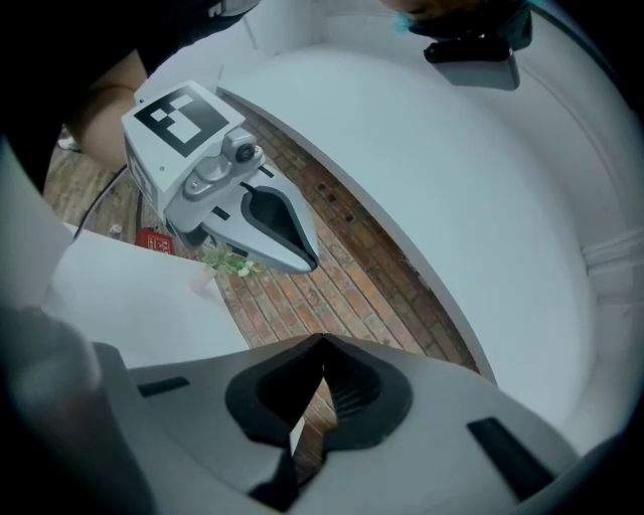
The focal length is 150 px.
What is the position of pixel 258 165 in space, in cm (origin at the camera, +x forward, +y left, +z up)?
(12.7, 6.3, 8.9)

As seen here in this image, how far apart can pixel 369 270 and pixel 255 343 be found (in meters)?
0.524

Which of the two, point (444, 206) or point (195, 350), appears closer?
point (195, 350)

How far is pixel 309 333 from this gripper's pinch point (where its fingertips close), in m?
0.462

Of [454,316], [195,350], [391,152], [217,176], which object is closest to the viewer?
[217,176]

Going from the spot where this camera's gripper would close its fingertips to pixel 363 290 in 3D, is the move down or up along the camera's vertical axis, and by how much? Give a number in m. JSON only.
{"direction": "down", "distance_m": 0.062}

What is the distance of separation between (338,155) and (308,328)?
24.66 inches

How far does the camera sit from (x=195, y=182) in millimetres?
89

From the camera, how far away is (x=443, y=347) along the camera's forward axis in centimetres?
43.5

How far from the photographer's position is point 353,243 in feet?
1.818

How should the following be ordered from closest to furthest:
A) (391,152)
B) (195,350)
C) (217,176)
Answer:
(217,176), (195,350), (391,152)

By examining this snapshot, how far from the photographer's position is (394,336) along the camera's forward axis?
18.60 inches

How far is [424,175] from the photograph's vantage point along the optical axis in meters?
0.426

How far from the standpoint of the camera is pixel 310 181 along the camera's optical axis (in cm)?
63.1

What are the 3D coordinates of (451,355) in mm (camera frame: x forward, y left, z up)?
(422, -492, -379)

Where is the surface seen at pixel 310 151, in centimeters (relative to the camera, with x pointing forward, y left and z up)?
(58.6, 5.7, 46.4)

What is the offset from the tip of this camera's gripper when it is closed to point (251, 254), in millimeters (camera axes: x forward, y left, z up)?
(16, 55, 55)

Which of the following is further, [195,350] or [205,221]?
[195,350]

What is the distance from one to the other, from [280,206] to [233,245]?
5.7cm

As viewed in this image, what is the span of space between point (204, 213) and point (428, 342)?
0.684 metres

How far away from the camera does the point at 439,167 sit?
1.399ft

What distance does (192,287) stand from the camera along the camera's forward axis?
438 mm

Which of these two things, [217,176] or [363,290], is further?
[363,290]

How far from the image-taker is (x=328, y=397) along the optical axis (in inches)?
17.83

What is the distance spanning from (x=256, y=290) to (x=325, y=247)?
0.319 meters

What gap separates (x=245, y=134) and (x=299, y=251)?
0.110m

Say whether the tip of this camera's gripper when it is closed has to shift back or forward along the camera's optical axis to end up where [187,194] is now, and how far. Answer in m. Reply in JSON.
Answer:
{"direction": "back", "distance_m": 0.020}
